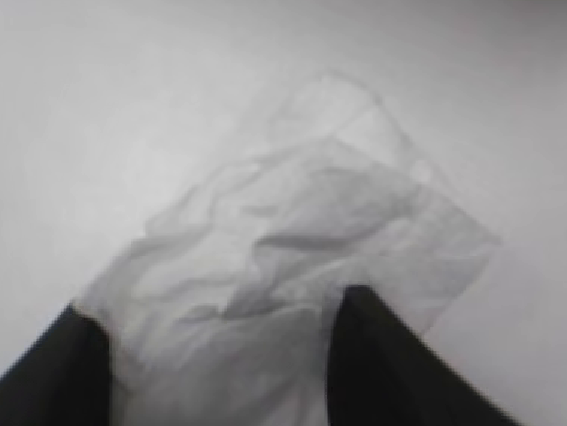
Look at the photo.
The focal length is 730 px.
In this image, the depth of pixel (352,132) is roughly 12.2cm.
Seen from the camera, pixel (41,256) lies at a depth of 12.3cm.
Between pixel (70,375) and pixel (315,407), the one that lies farther from the camera is pixel (315,407).
